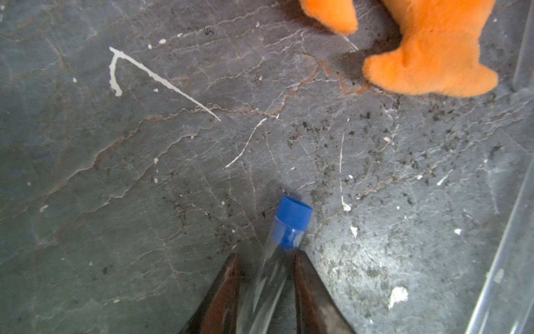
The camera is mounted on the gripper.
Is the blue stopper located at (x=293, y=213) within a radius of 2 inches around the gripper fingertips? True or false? true
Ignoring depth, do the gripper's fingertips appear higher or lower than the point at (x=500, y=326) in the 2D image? higher
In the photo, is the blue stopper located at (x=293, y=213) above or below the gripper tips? above
